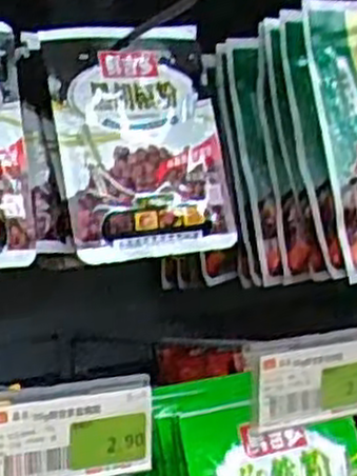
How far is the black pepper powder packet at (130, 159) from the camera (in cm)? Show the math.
Edge pixels: (106, 26), (156, 257)
Real size ≈ 16.1 cm
Apparent size = √((156 − 106)² + (257 − 26)²) = 236 px
Focal length ≈ 840 px
Distance from the camera = focal length × real size ÷ apparent size = 840 × 16.1 ÷ 236 = 57.3 cm
